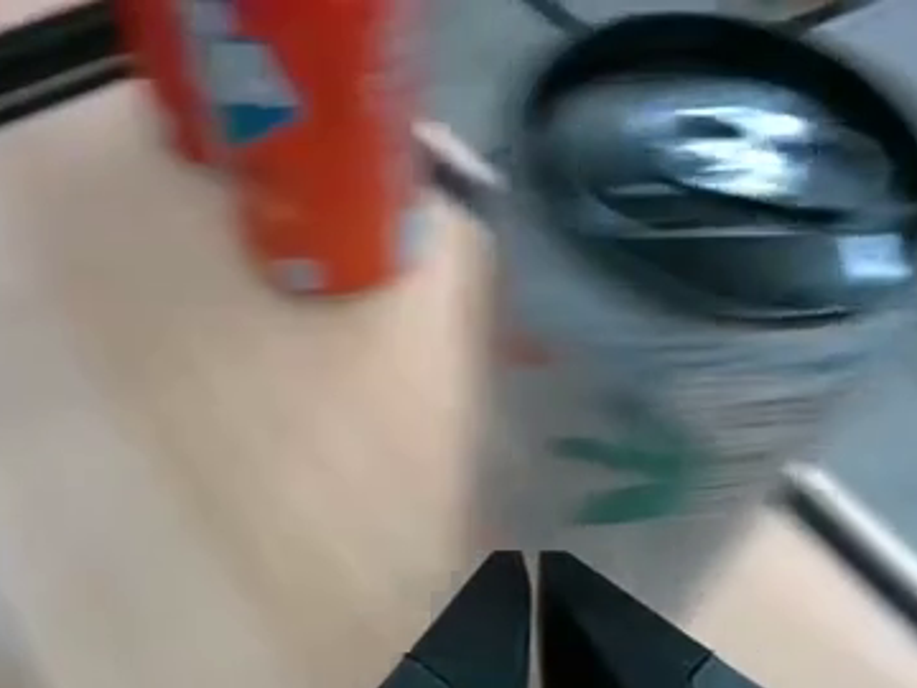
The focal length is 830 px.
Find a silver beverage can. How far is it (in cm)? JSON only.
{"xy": [717, 205], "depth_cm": 11.0}
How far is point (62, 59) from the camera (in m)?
0.396
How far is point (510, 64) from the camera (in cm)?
178.9
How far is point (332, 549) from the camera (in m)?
0.237
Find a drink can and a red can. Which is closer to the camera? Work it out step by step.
Drink can: pixel (309, 62), depth: about 20.5 cm
Red can: pixel (161, 52), depth: about 27.2 cm
Compare the depths: 20.5 < 27.2
Closer: drink can
